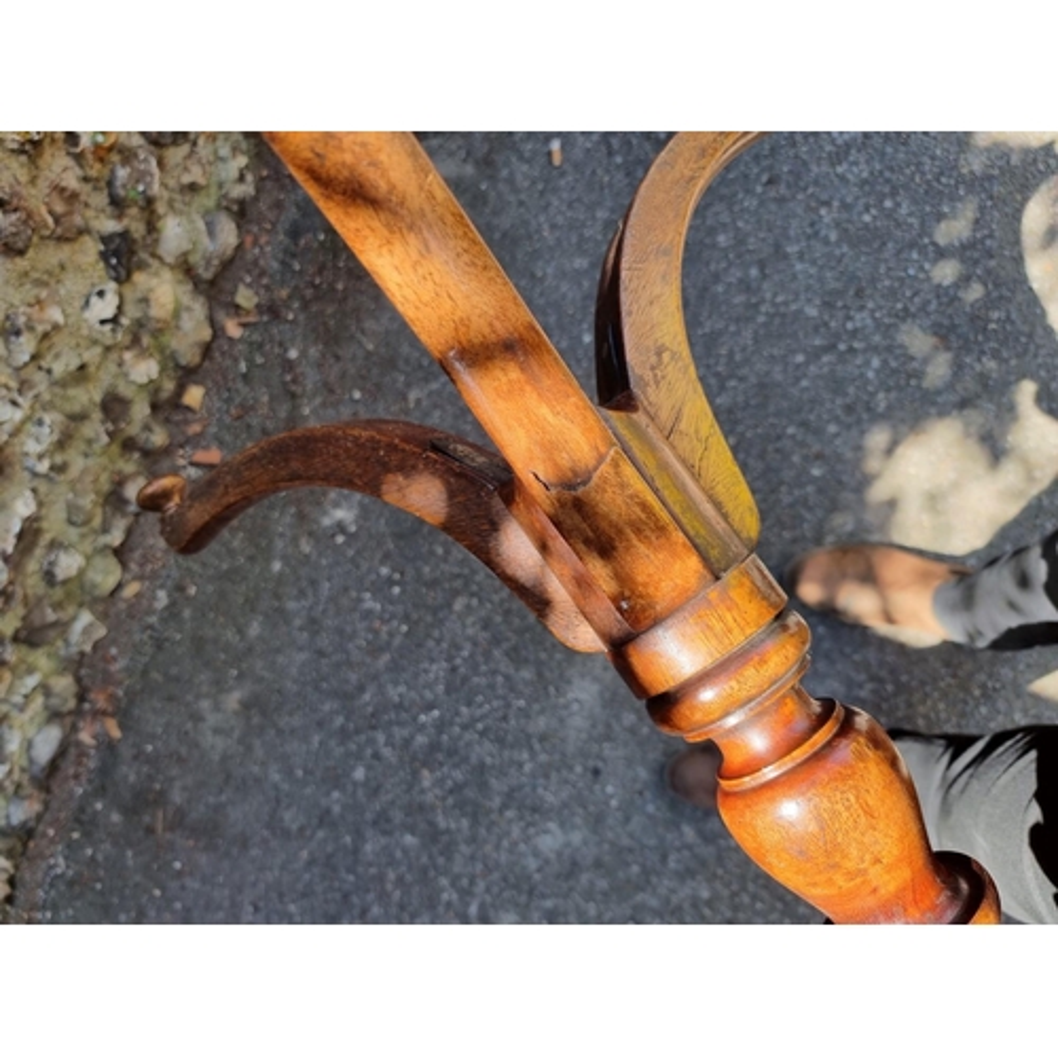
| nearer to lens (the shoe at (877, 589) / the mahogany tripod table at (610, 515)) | the mahogany tripod table |
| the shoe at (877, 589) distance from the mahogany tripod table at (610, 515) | 0.857 m |
